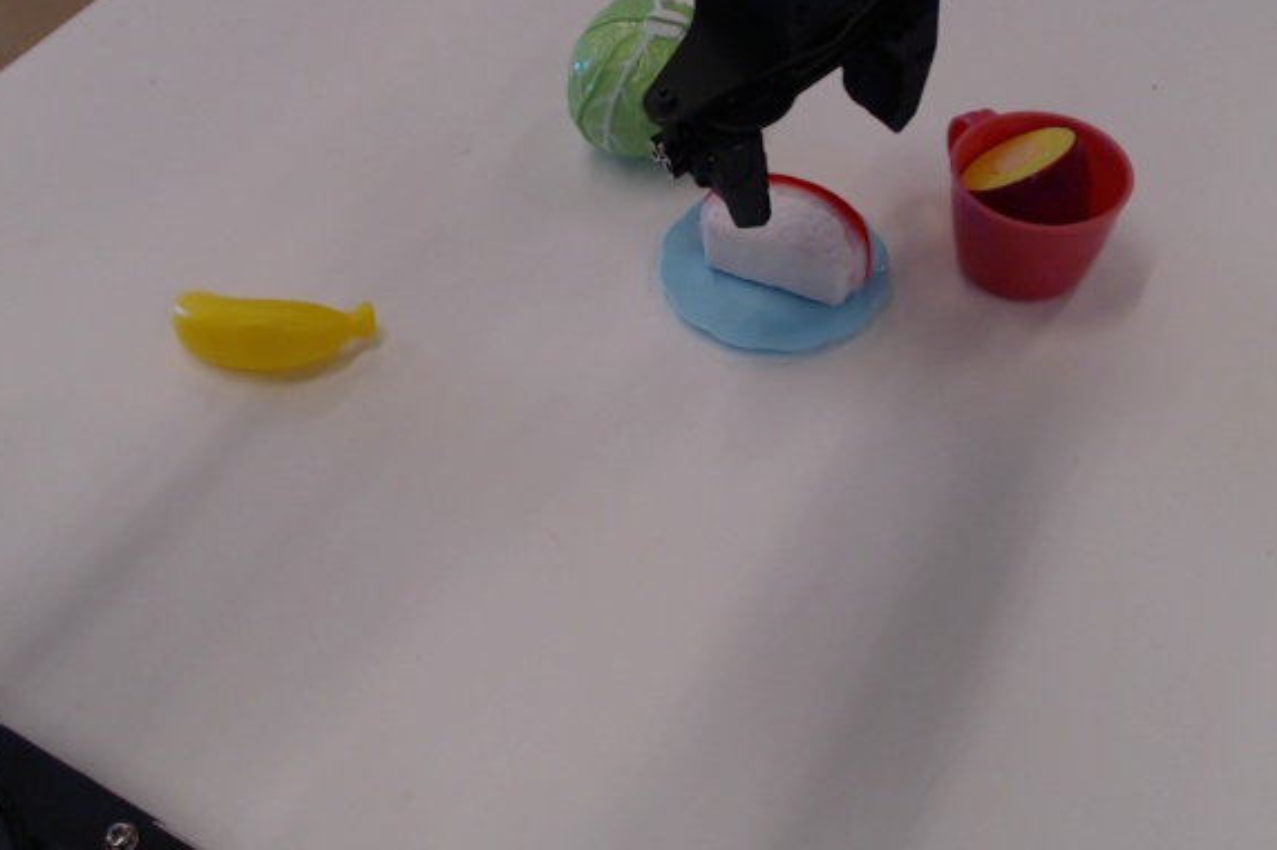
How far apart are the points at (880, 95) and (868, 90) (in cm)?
0.6
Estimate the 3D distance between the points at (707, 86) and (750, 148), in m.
0.023
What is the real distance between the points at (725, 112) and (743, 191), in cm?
2.7
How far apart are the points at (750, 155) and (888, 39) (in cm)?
5.4
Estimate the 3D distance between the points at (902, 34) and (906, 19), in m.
0.005
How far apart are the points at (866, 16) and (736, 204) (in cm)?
6.4
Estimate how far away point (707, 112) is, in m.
0.367
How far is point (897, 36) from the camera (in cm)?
38.4
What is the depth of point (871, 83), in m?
0.416
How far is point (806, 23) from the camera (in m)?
0.350
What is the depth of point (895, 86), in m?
0.403
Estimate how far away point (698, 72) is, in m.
0.360
